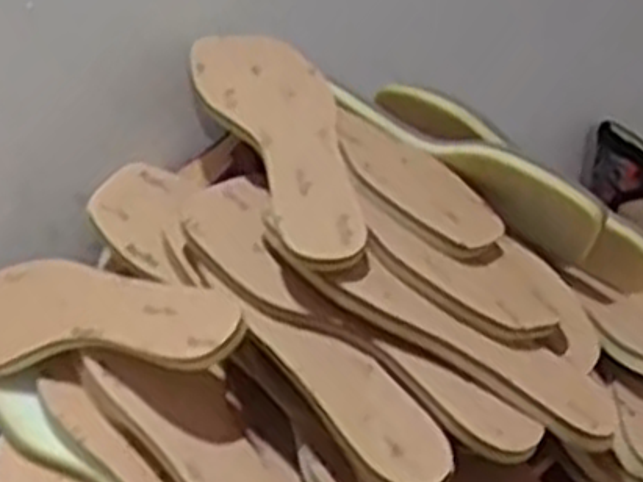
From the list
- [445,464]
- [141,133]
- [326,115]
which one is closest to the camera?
[445,464]

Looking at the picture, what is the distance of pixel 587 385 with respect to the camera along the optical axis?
2.123 ft

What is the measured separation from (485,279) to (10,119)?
13.57 inches

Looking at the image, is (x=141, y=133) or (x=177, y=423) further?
(x=141, y=133)

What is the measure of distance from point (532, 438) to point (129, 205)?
30.8 cm

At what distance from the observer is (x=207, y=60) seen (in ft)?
2.517

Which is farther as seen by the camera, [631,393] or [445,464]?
[631,393]

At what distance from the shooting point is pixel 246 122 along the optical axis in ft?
2.331

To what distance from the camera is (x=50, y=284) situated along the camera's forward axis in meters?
0.698

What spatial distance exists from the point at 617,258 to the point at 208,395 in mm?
286

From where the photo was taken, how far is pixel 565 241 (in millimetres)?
728

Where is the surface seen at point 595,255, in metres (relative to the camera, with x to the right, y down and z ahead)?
(0.183, 0.010, 0.735)

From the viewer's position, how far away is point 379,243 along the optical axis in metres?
0.656

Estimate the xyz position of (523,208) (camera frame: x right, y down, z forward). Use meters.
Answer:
(0.133, -0.021, 0.725)

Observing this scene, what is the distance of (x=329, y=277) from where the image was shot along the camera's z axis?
633 millimetres

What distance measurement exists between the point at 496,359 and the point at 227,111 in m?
0.245

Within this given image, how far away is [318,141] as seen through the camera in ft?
2.326

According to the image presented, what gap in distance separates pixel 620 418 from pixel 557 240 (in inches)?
5.13

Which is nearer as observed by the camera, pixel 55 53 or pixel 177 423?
pixel 177 423

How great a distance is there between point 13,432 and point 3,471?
0.024 m

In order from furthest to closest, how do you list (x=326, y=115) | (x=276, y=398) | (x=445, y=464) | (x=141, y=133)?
1. (x=141, y=133)
2. (x=326, y=115)
3. (x=276, y=398)
4. (x=445, y=464)

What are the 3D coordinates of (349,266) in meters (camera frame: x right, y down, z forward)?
(0.016, 0.014, 0.620)

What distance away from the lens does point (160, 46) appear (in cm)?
80.2
